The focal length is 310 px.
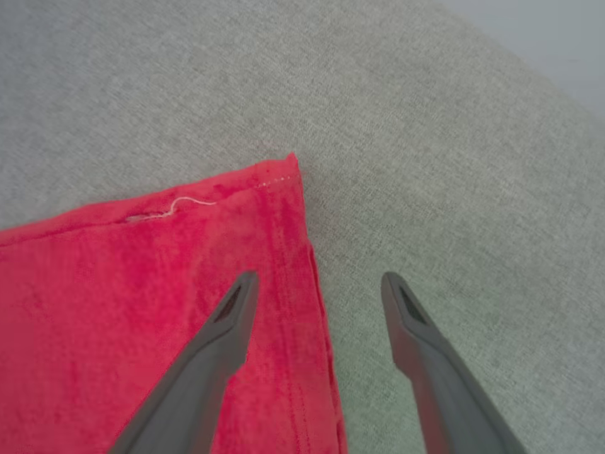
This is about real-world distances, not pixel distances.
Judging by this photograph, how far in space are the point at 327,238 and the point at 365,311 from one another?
0.039 m

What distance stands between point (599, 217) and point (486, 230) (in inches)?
2.78

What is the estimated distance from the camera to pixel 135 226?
143 mm

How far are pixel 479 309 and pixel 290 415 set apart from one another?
0.103 metres

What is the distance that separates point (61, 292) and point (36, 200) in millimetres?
46

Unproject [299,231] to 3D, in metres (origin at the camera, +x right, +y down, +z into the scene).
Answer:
(-0.001, 0.002, 0.148)

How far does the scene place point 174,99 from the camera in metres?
0.157

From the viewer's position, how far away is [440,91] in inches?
6.65

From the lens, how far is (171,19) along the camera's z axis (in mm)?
165

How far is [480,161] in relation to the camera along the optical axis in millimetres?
163

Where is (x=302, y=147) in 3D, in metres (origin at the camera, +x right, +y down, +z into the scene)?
(0.000, -0.040, 0.157)

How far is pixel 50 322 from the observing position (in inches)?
5.57

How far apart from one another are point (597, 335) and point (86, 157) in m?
0.275

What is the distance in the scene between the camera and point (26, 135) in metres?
0.152

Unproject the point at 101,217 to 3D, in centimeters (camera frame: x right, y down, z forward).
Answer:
(-9.1, -0.4, 14.3)

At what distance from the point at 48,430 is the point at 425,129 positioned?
230 mm

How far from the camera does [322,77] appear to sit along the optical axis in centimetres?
16.5

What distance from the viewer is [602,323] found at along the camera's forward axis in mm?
155
